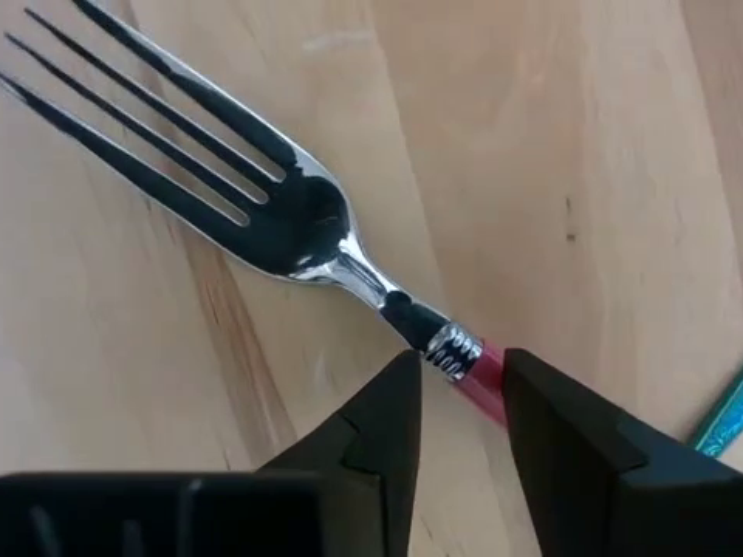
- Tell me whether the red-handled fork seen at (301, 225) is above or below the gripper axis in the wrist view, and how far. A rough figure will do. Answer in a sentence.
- The vertical component of the red-handled fork seen at (301, 225)'s offset from the gripper axis, in the wrist image, is 0.03 meters up.
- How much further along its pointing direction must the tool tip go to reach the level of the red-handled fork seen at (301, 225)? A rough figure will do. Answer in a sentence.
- To be level with the red-handled fork seen at (301, 225), the gripper must still advance 0.01 meters.
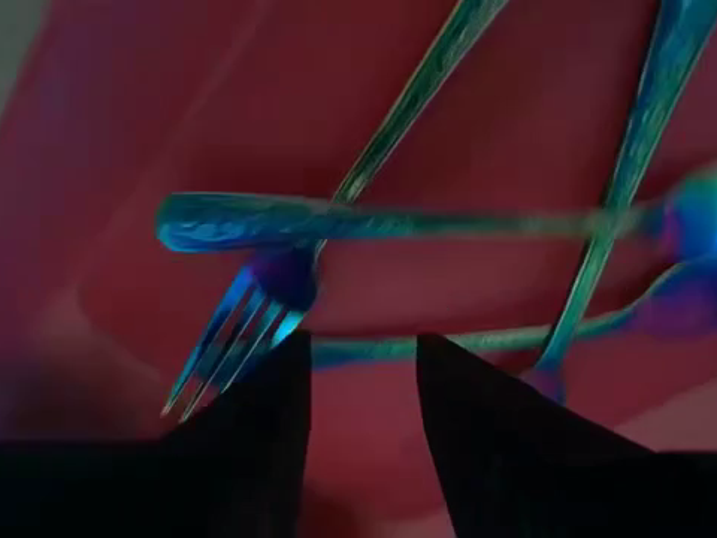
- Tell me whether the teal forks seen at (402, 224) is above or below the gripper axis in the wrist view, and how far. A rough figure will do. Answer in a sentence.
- The vertical component of the teal forks seen at (402, 224)'s offset from the gripper axis, in the wrist image, is 0.02 meters up.
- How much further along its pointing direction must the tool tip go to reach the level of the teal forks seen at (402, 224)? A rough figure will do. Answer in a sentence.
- To be level with the teal forks seen at (402, 224), the gripper must still advance 0.04 meters.
